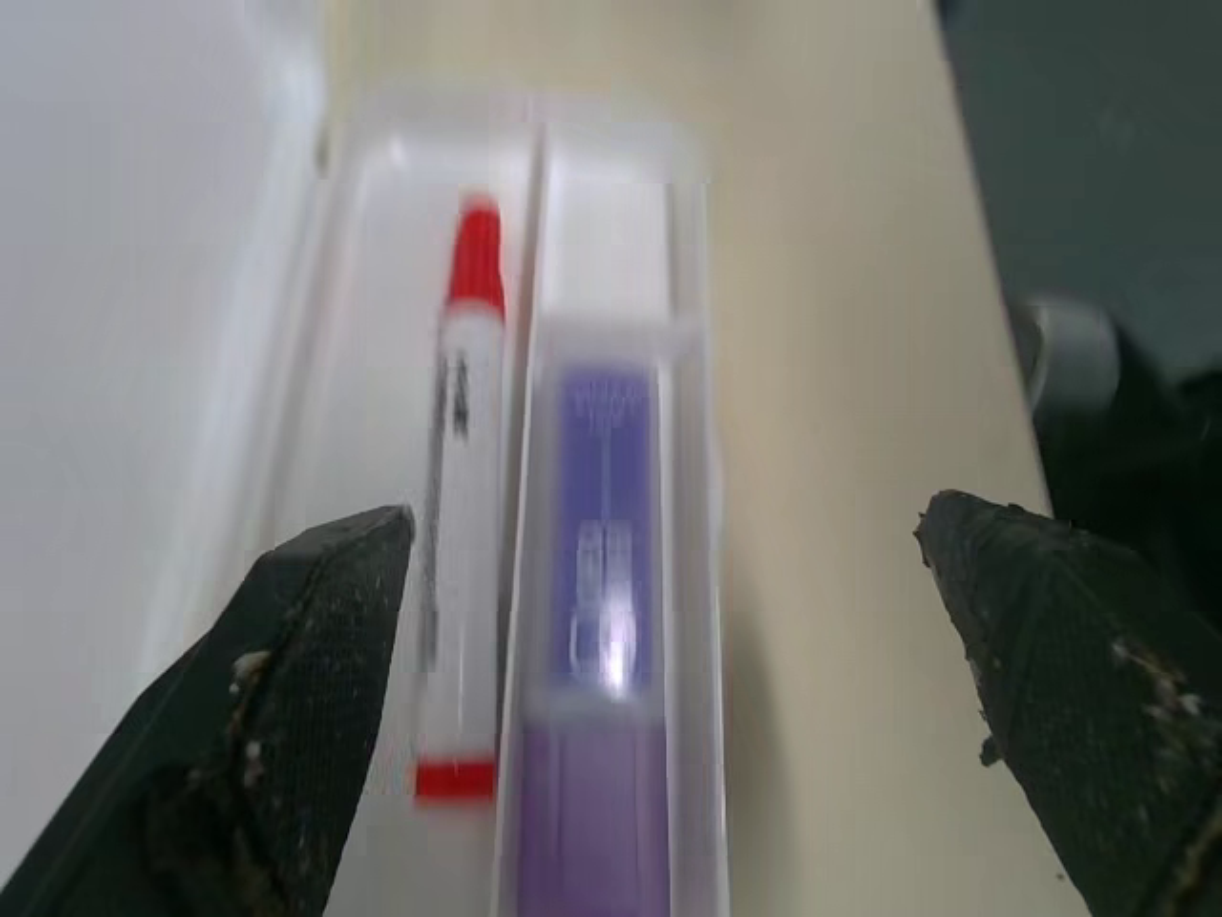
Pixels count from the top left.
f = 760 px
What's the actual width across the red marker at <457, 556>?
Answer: 0.6 in
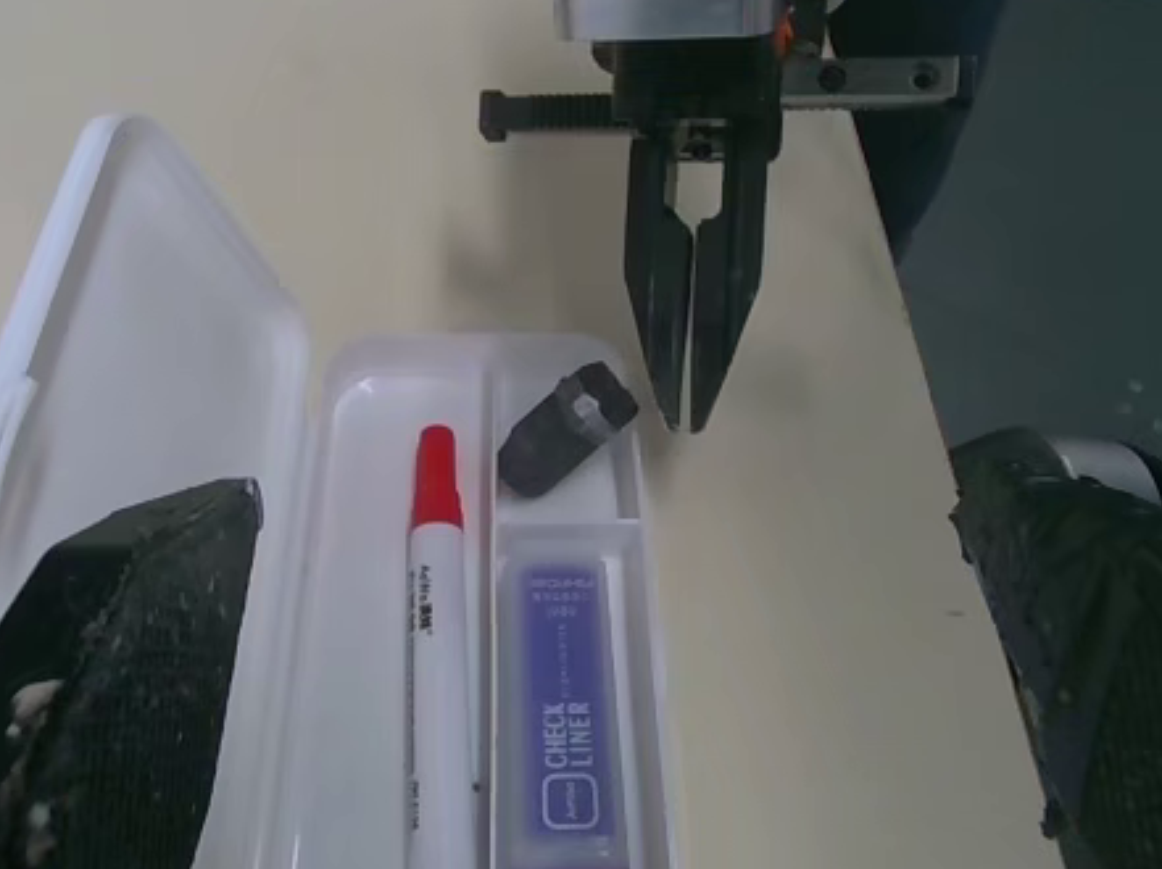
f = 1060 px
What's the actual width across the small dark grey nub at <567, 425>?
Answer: 0.8 in
